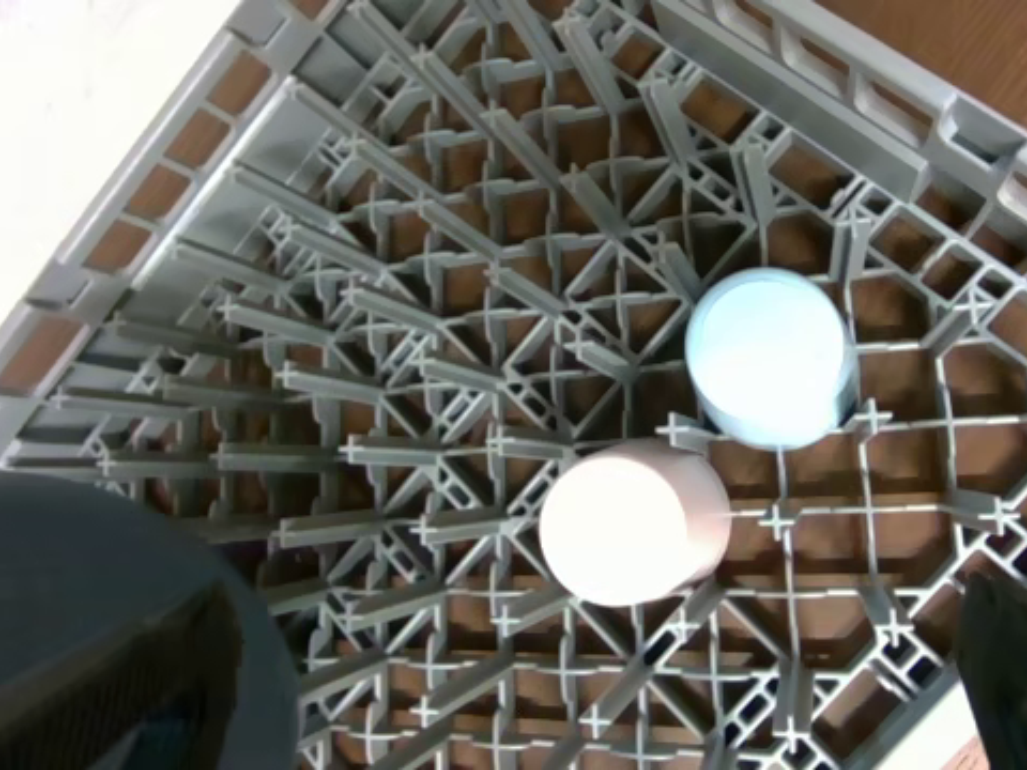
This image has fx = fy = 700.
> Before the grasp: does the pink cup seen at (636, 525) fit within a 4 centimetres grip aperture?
No
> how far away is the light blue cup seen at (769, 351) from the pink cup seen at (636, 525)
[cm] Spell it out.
Eight centimetres
